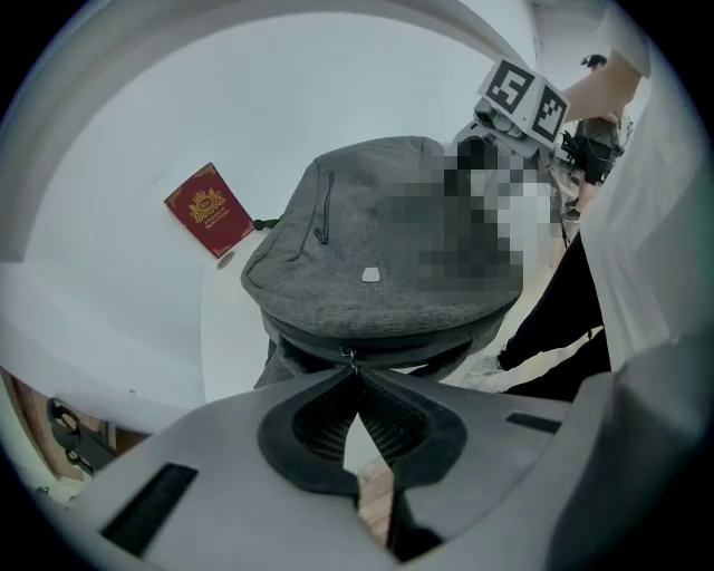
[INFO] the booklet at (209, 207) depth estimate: 33.3 centimetres
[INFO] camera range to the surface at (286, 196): 48.2 centimetres
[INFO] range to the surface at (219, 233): 38.4 centimetres
